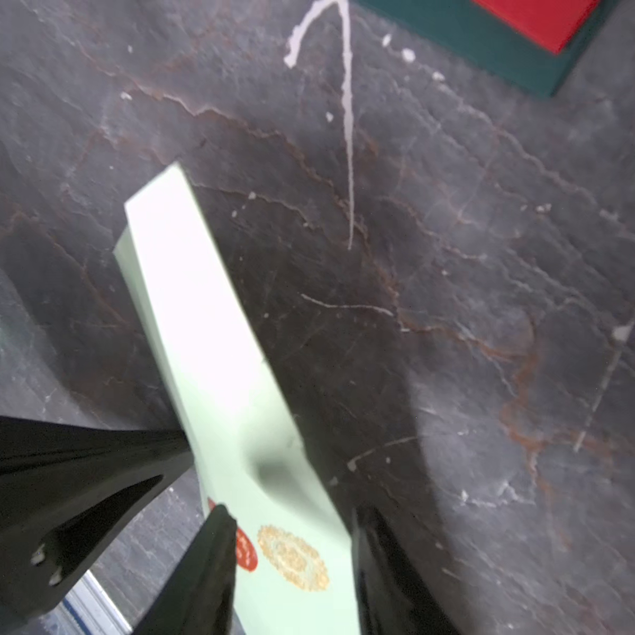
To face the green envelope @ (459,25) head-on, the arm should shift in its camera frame up.
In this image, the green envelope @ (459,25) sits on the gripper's right.
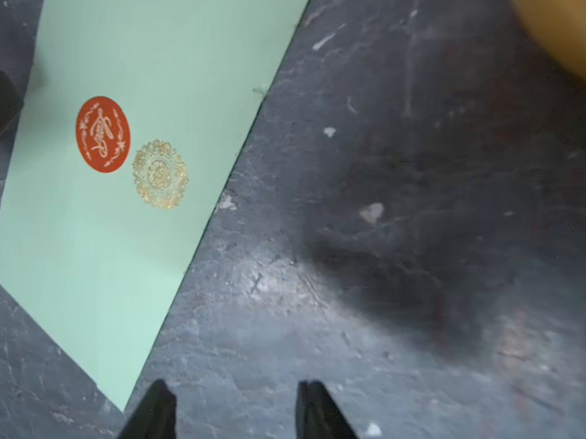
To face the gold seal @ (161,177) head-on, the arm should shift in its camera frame up.
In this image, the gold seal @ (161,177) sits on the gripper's left.
